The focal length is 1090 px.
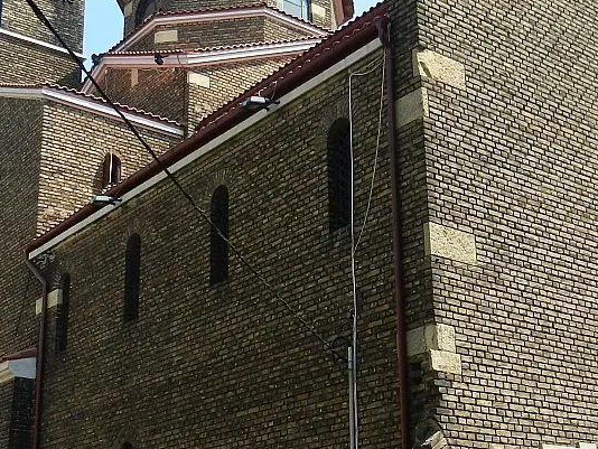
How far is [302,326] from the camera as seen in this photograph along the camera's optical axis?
466 inches

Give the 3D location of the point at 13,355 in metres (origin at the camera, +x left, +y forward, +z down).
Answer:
(4.44, 17.20, 2.05)

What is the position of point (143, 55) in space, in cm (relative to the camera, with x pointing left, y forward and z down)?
(304, 2179, -332)

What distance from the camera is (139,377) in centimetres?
1447

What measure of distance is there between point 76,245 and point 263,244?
5078 millimetres

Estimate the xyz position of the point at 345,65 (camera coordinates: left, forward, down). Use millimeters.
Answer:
(-521, 12184, -1762)

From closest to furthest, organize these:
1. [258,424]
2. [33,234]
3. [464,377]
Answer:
[464,377], [258,424], [33,234]

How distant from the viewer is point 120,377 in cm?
1491

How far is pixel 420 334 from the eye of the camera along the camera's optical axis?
1009 centimetres

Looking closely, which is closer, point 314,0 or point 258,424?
point 258,424

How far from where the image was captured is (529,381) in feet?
34.7

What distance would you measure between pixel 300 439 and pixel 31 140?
32.1 feet

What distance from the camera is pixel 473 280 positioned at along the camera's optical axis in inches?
413

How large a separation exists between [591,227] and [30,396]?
923 cm

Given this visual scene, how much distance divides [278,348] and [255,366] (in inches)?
17.1

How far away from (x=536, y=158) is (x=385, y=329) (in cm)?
266

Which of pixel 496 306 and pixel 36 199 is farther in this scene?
pixel 36 199

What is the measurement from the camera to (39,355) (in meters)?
17.0

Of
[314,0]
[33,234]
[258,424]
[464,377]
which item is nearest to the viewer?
[464,377]

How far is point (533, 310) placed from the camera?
10.9 meters

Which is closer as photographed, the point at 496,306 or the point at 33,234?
the point at 496,306

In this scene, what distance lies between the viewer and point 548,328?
11.0 metres

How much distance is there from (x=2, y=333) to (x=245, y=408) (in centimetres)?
784
